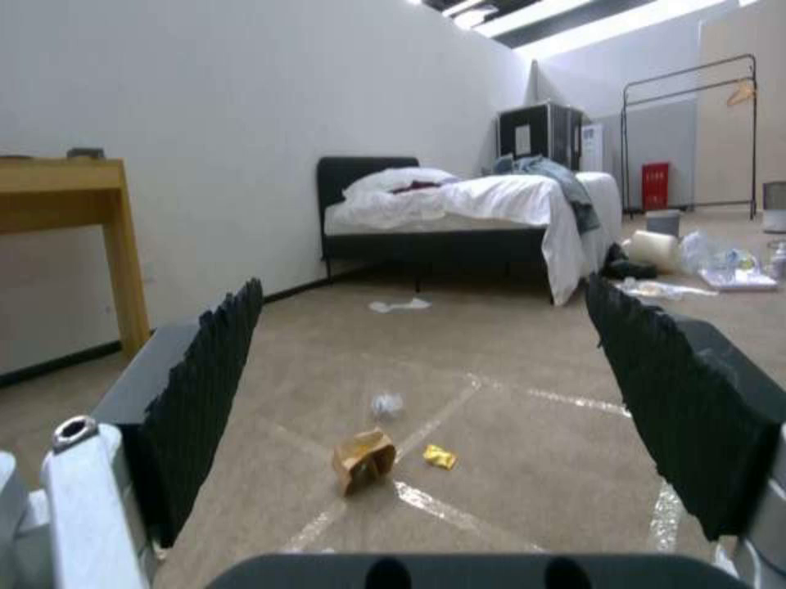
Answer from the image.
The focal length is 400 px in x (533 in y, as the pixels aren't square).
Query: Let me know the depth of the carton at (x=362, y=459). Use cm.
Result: Around 96.6 centimeters.
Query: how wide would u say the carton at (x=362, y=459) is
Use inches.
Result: Something like 6.0 inches.
